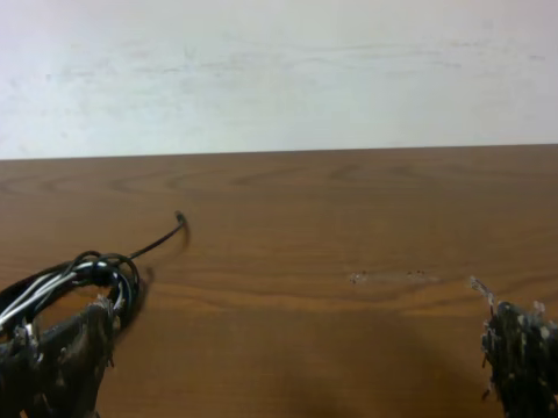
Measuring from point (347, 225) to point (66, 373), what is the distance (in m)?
0.37

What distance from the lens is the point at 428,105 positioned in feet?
1.83

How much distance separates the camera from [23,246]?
1.487 feet

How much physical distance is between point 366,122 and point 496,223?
256 mm

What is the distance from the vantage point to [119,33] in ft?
1.84

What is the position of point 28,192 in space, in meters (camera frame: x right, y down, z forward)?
(-0.380, -0.026, 0.581)

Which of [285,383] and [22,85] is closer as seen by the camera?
[285,383]

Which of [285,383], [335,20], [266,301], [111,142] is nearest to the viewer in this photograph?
[285,383]

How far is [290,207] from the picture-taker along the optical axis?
47.2 cm

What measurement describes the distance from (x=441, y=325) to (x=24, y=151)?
0.73 m

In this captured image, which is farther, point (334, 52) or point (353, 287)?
point (334, 52)

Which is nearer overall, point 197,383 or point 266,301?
point 197,383

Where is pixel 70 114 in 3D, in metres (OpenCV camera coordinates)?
(-0.350, -0.159, 0.640)

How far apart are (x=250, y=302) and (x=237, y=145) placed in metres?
0.35

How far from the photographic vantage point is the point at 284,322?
0.32 m

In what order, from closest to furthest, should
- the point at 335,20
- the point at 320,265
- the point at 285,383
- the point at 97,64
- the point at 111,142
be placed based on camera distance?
the point at 285,383 < the point at 320,265 < the point at 335,20 < the point at 97,64 < the point at 111,142

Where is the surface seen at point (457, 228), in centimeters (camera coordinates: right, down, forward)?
(19.5, 2.1, 40.5)

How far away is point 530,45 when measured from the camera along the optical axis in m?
0.50

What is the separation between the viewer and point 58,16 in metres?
0.56

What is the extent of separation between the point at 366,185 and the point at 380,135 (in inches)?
5.09

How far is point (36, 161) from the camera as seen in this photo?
0.68 m

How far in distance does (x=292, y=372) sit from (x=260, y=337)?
4.2cm

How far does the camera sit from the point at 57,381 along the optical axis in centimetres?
7.6
